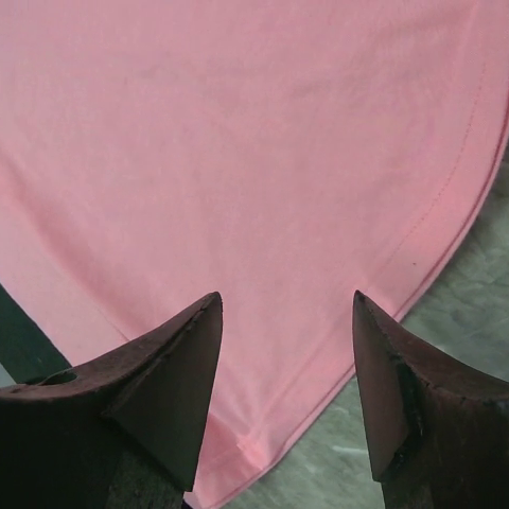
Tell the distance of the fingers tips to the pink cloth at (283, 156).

The gap is 8.2 centimetres.

